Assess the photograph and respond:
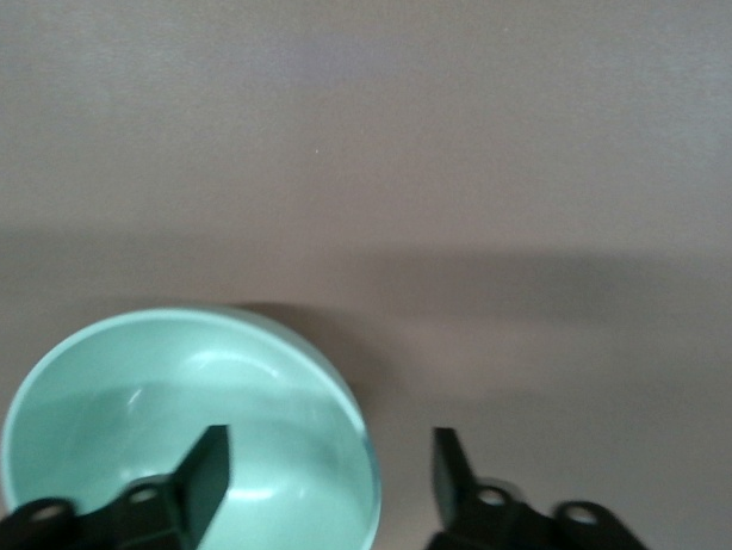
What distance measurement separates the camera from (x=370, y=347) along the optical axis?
0.20 meters

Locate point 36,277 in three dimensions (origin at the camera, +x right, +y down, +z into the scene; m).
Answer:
(-0.144, 0.001, 0.199)

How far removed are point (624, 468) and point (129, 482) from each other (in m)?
0.23

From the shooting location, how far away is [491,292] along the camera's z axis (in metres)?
0.20

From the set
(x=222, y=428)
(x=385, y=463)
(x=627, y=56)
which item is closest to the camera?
(x=222, y=428)

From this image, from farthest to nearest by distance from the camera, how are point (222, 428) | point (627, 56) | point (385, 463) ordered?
point (385, 463), point (627, 56), point (222, 428)

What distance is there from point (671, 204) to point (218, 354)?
0.20 m

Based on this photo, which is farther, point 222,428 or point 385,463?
point 385,463

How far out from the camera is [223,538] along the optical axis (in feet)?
0.67

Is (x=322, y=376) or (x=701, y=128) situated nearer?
(x=322, y=376)

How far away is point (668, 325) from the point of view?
19.9 centimetres

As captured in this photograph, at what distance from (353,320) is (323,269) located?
0.03 m

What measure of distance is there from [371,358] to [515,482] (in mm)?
94

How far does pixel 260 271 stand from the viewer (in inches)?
7.74

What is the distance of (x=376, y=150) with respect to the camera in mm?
185

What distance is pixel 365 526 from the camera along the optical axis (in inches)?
6.67

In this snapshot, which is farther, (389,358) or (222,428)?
(389,358)

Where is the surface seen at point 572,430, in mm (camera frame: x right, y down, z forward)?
(96, 72, 212)

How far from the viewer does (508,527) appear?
9.9cm

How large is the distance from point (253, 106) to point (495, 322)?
0.13 metres

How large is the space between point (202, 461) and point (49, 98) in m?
0.15

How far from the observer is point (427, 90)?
17.9 centimetres

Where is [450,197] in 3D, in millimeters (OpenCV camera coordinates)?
(34, -32, 188)
